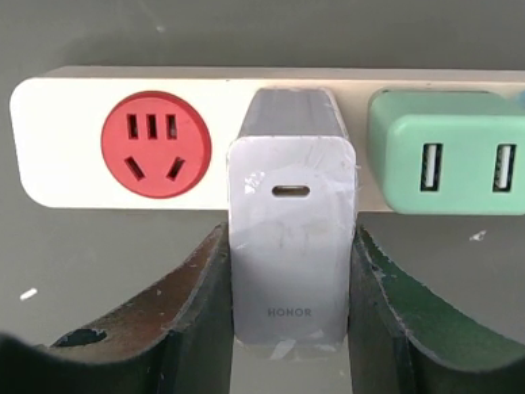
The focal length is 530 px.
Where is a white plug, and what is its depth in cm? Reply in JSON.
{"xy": [294, 175], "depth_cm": 11.7}
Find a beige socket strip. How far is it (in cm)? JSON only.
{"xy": [58, 107], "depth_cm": 17.3}
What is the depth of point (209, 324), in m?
0.096
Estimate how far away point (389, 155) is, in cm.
13.1
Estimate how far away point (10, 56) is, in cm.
20.1
